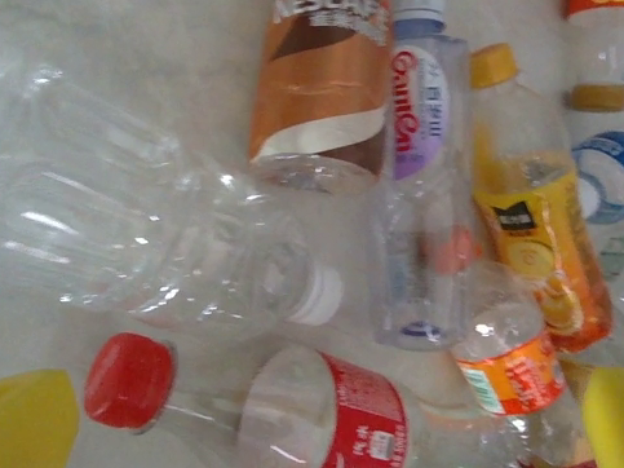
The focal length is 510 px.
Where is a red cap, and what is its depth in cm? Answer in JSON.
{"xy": [129, 379], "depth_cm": 16.5}
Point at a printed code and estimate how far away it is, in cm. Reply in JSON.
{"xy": [485, 394], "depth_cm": 30.4}
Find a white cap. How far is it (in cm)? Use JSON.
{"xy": [414, 1], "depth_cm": 25.1}
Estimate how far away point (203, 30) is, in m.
0.223
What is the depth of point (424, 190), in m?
0.246
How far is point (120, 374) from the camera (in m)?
0.165
